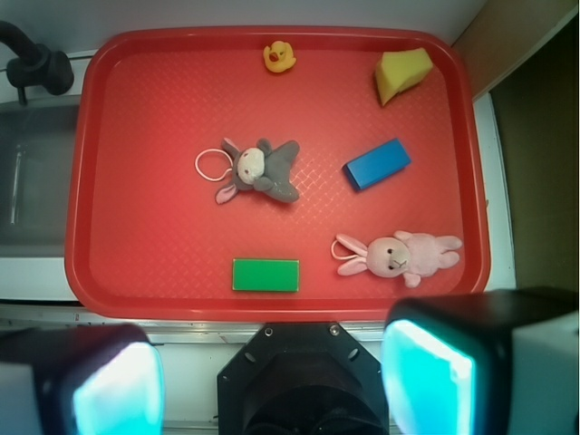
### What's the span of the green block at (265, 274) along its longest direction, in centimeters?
Approx. 6.0 cm

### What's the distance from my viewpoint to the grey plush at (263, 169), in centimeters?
Approx. 27.1 cm

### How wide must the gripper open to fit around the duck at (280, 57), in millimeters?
Approx. 33 mm

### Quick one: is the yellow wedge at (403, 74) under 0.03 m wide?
No

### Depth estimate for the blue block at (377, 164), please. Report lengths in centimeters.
Approx. 28.7 cm

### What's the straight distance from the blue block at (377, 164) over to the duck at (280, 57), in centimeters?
Approx. 14.9 cm

